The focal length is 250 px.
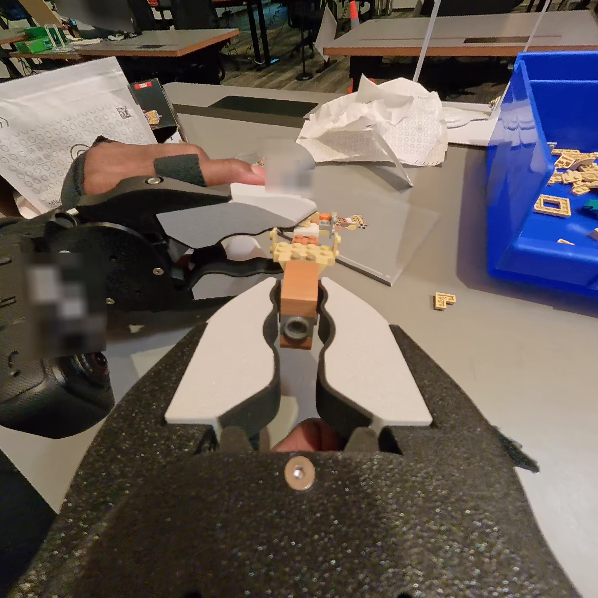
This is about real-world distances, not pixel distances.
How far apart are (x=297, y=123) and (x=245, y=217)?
0.455 m

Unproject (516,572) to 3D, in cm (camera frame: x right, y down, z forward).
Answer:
(3.4, 4.2, 3.9)

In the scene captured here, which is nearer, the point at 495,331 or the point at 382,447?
the point at 382,447

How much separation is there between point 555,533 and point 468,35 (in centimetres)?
193.4

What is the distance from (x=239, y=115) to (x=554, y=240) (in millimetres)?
590

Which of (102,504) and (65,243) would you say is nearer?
(102,504)

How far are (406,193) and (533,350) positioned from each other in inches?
8.86

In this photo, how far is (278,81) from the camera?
10.899ft

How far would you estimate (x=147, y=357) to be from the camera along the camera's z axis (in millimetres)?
219

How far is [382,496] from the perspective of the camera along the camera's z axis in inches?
1.84

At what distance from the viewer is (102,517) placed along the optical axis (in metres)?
0.046

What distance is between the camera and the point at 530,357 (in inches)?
7.46

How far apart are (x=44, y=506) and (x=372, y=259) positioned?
0.312m

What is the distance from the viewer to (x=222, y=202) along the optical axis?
0.442ft

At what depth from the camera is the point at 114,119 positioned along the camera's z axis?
0.980 feet

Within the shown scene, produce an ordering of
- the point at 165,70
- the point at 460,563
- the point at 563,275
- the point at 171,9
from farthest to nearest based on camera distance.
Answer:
1. the point at 171,9
2. the point at 165,70
3. the point at 563,275
4. the point at 460,563

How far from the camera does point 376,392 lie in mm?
70

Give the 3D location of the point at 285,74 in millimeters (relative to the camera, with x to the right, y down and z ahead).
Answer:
(-192, -3146, 3541)

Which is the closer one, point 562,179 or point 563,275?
point 563,275

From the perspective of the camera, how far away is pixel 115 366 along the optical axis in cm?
21.6

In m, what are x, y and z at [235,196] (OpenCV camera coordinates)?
(-0.034, -0.055, 0.136)

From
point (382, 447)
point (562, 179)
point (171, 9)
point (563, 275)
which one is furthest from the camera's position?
point (171, 9)

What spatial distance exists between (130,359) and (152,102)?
0.427m
